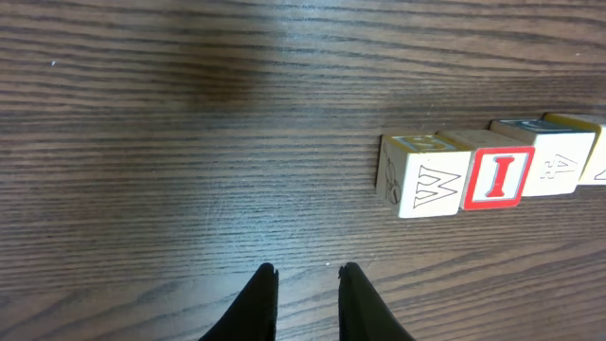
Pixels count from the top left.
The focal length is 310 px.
the animal block at pixel x=423, y=161 width (cm):
4
the animal block at pixel x=423, y=161 z distance from camera (cm):
13
